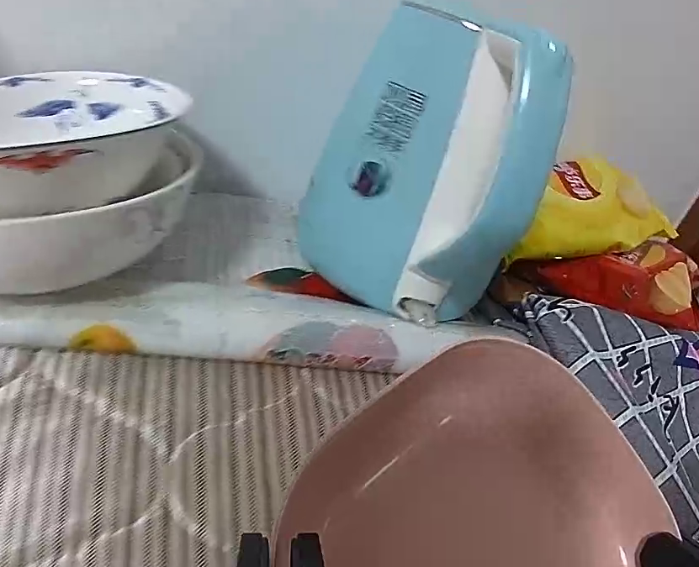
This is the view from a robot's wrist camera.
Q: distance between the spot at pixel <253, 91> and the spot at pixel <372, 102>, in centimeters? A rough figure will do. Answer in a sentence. Between the spot at pixel <253, 91> and the spot at pixel <372, 102>, the distance is 13 cm.
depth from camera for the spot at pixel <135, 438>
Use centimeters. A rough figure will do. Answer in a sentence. The estimated depth of the spot at pixel <135, 438> from the camera is 22 cm.
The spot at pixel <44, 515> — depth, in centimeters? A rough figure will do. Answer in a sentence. The z-distance from the camera to the spot at pixel <44, 515> is 18 cm.
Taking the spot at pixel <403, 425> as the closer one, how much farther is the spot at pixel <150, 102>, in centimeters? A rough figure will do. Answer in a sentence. Seen from the camera, the spot at pixel <150, 102> lies further off than the spot at pixel <403, 425> by about 16 cm.
